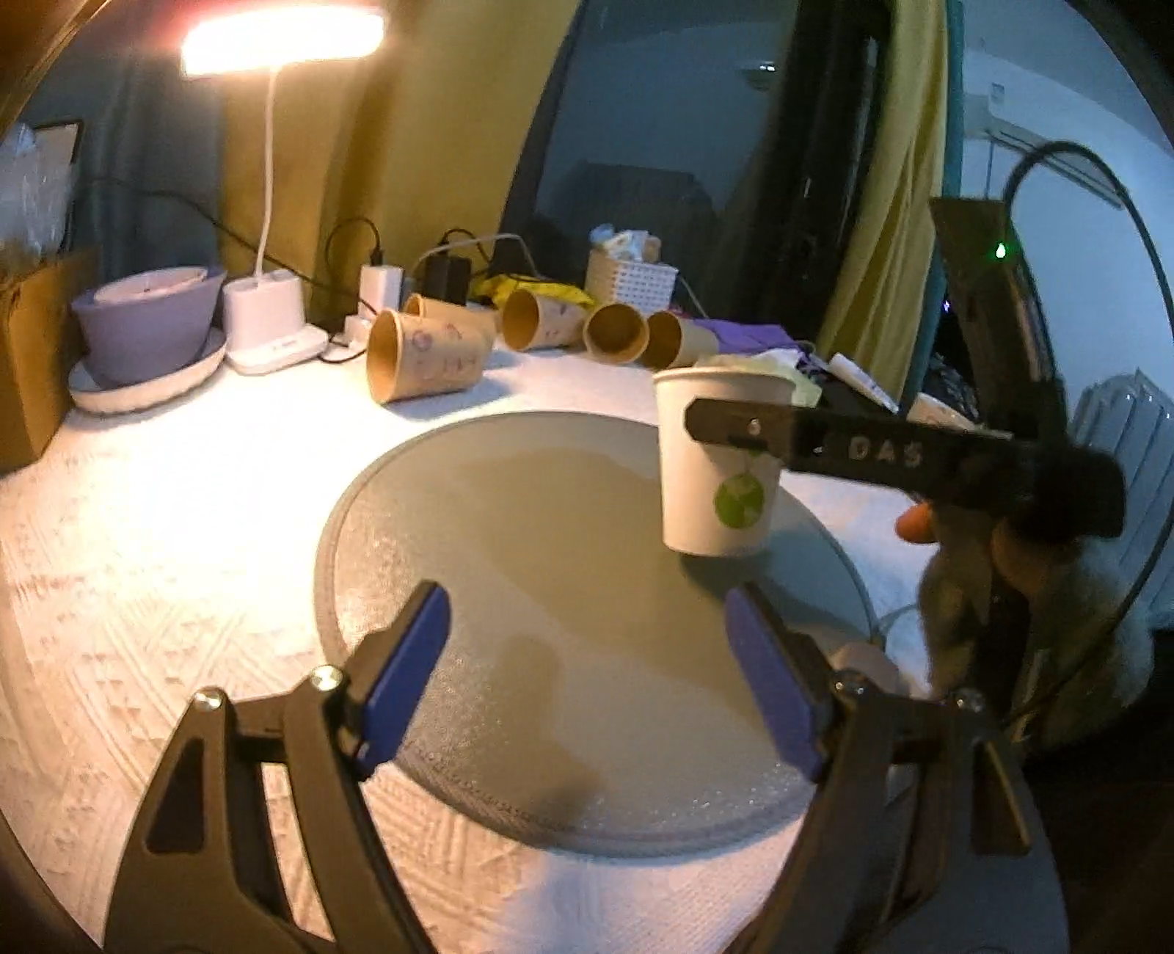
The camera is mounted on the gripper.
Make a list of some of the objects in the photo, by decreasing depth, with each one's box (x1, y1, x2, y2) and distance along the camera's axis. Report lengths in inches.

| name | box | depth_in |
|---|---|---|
| purple cloth | [694, 319, 801, 354] | 24.5 |
| white woven basket | [586, 251, 678, 316] | 22.1 |
| brown paper cup | [583, 303, 649, 364] | 20.6 |
| yellow plastic bag | [472, 274, 596, 310] | 20.6 |
| brown paper cup | [641, 311, 719, 371] | 19.5 |
| brown paper cup | [502, 289, 586, 352] | 19.2 |
| black power adapter | [421, 252, 472, 305] | 17.6 |
| brown paper cup | [403, 294, 498, 350] | 15.9 |
| brown paper cup | [366, 310, 491, 404] | 11.6 |
| round gray placemat | [315, 412, 874, 857] | 6.2 |

